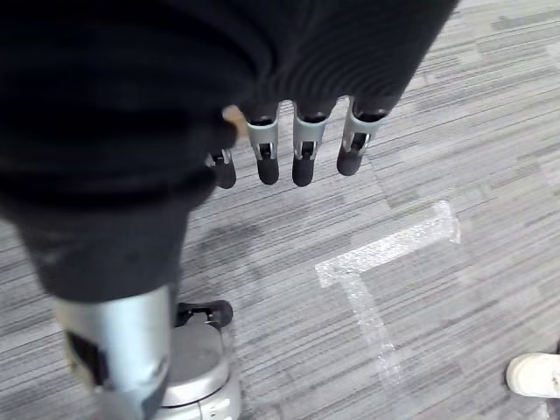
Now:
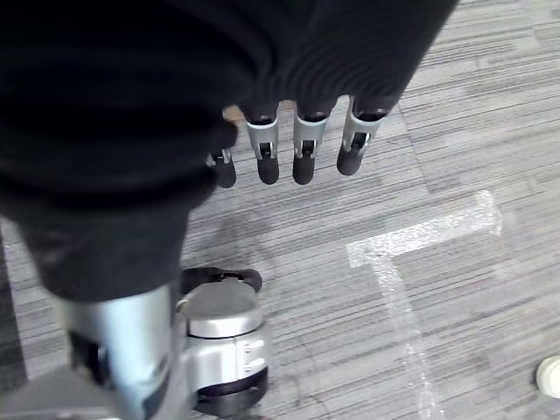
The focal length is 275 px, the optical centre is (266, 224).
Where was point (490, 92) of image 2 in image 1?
[439, 106]
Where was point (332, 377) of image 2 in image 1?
[311, 402]
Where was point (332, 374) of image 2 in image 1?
[310, 398]
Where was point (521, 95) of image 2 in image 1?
[469, 107]
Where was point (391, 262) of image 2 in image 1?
[360, 278]
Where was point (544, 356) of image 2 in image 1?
[512, 356]
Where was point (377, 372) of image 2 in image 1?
[355, 391]
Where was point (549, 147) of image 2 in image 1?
[498, 154]
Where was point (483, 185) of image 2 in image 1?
[440, 196]
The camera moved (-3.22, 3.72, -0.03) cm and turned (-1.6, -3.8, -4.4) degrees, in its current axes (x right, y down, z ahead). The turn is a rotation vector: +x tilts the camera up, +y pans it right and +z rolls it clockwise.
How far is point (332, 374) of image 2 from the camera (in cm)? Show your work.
Match in image 1: (310, 398)
Lens distortion: small
Without the rotation = (310, 398) rotated by (1.6, 3.8, 4.4) degrees = (315, 393)
Shift in y = 393 - 374 = 19 px
Pixels from centre = 393 - 224 = 169 px
Depth = (focal length * move down - pixels from centre * move ahead) / shift = (275 * 3.72 - 169 * (-0.03)) / 19 = (1023 - (-5.07)) / 19 = 1028.07 / 19 = 54.1 cm
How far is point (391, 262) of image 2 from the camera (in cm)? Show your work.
Match in image 1: (360, 278)
Lens distortion: small
Without the rotation = (360, 278) rotated by (1.6, 3.8, 4.4) degrees = (376, 279)
Shift in y = 279 - 262 = 17 px
Pixels from centre = 279 - 224 = 55 px
Depth = (focal length * move down - pixels from centre * move ahead) / shift = (275 * 3.72 - 55 * (-0.03)) / 17 = (1023 - (-1.65)) / 17 = 1024.65 / 17 = 60.3 cm
